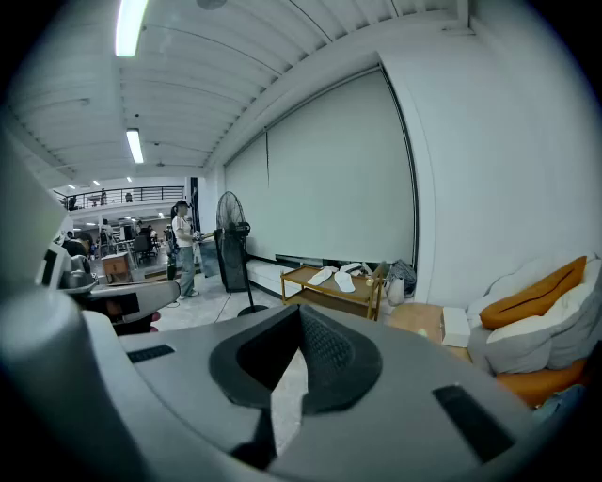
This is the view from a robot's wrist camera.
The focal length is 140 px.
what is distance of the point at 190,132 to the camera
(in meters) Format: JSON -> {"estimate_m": 1.82}
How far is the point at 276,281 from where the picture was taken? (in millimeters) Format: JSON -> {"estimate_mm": 1917}
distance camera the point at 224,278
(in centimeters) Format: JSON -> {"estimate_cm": 213}
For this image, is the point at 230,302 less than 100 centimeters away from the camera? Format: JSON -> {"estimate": false}
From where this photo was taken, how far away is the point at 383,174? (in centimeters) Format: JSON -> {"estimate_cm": 106}
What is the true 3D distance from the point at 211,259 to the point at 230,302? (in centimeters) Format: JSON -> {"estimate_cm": 141}
